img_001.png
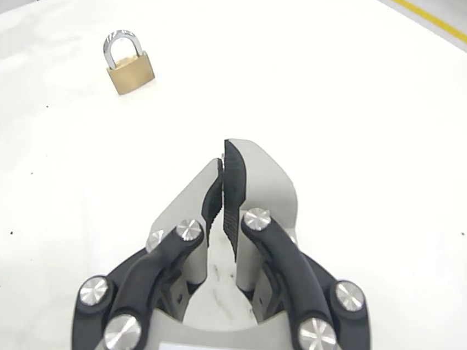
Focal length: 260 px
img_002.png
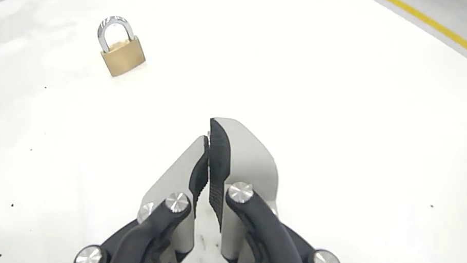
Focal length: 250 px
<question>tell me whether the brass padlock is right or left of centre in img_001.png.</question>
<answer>left</answer>
